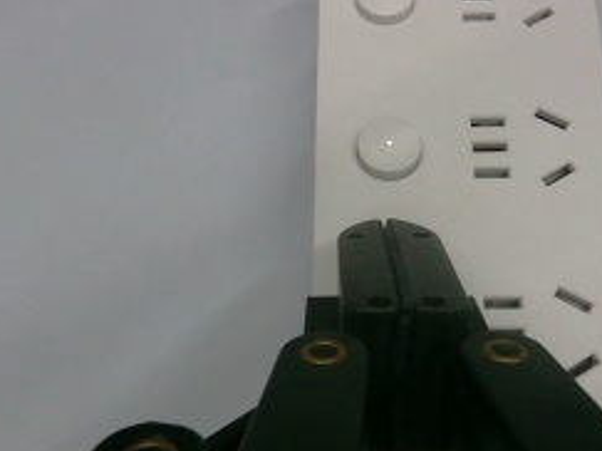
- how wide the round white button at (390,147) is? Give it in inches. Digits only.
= 0.6
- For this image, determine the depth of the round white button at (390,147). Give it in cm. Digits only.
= 12.1
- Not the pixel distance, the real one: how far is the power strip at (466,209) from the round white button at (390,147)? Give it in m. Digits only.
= 0.022
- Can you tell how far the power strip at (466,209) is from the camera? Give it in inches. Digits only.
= 4.6
